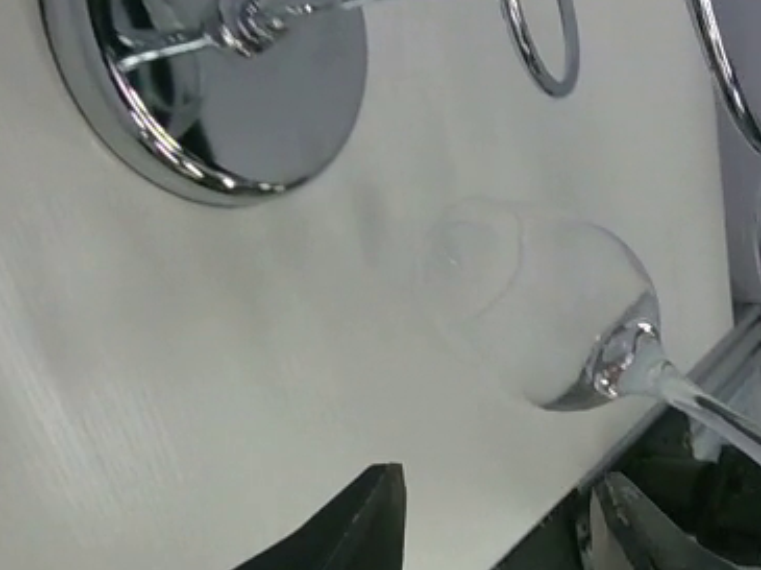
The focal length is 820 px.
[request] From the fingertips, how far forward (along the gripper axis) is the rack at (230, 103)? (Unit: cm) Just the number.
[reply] 22.3
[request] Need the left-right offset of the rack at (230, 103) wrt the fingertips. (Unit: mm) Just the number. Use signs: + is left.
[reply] 110
